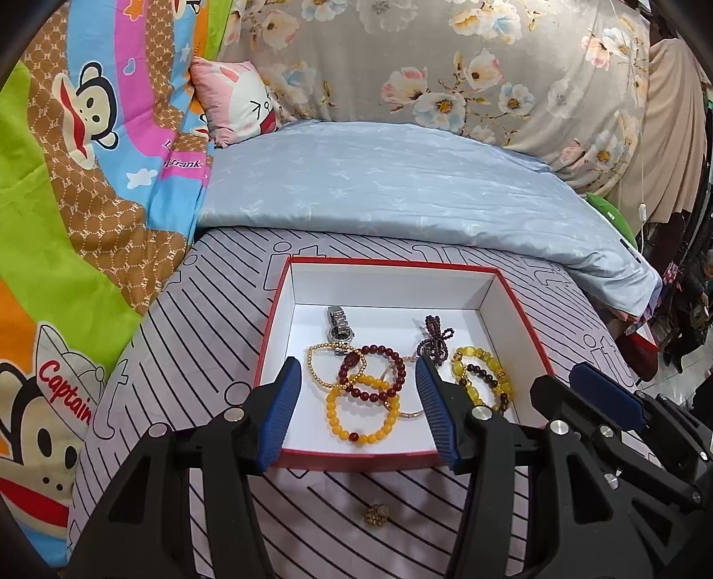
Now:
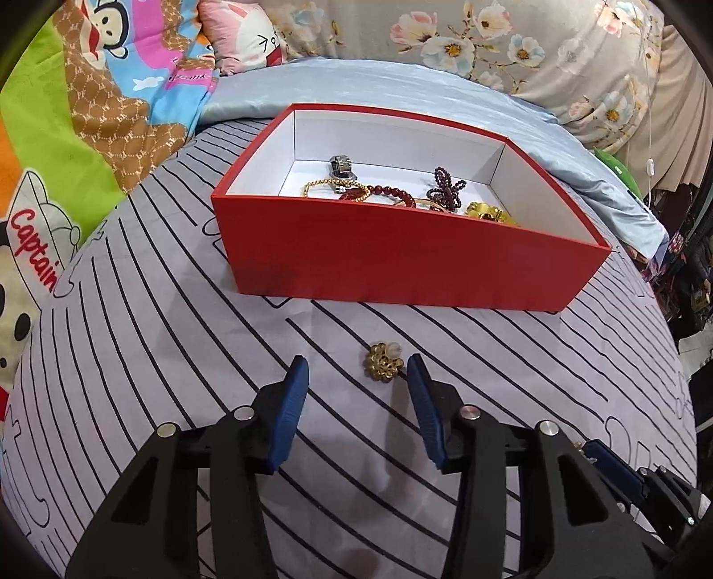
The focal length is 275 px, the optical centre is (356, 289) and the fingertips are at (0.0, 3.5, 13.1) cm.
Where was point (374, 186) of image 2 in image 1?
[370, 346]
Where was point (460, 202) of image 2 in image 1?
[447, 352]
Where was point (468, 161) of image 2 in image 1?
[458, 293]
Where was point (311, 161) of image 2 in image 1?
[310, 305]
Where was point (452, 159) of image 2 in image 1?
[442, 293]
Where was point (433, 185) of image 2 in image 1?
[424, 333]
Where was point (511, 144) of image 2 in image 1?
[499, 274]
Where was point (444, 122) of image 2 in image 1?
[434, 265]
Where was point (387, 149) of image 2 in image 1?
[380, 292]
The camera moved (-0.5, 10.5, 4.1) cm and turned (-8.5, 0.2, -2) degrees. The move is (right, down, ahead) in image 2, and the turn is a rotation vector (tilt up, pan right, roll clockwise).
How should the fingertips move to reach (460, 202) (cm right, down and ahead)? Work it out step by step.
In image 1: (447, 352)
Lens distortion: too large to triangulate
Estimated depth ~ 22.6 cm
Right of the camera ~ 9.4 cm
Down from the camera ~ -7.8 cm
From the fingertips = (right, down, depth) - fingertips = (9.4, -7.8, 22.6) - (0.0, 3.5, 13.1) = (9.4, -11.3, 9.5) cm
Between the fingers? no
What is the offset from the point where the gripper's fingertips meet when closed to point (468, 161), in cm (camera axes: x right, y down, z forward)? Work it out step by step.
In image 1: (458, 293)
Lens distortion: too large to triangulate
Estimated depth ~ 25.7 cm
Right of the camera ~ 12.2 cm
Down from the camera ~ -13.9 cm
From the fingertips = (right, down, depth) - fingertips = (12.2, -13.9, 25.7) - (0.0, 3.5, 13.1) = (12.2, -17.4, 12.6) cm
Between the fingers? no
